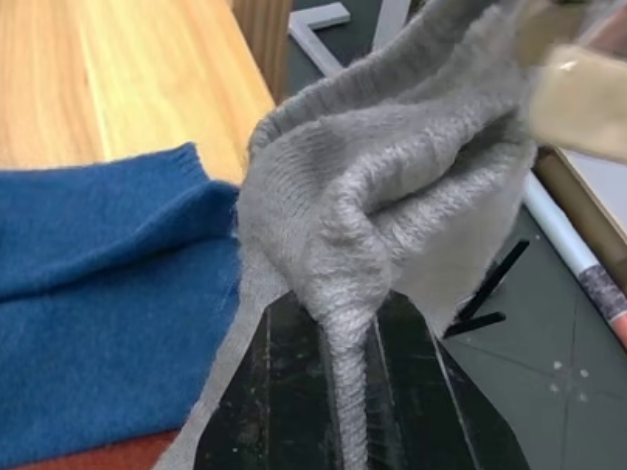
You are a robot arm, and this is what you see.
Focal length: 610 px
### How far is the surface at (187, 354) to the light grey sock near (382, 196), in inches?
6.9

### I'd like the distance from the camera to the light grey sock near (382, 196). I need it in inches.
3.6

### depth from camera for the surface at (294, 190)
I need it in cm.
10.6

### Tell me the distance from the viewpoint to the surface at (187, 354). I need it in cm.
24.7

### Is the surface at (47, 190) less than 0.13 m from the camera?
no

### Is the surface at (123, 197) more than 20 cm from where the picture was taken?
yes

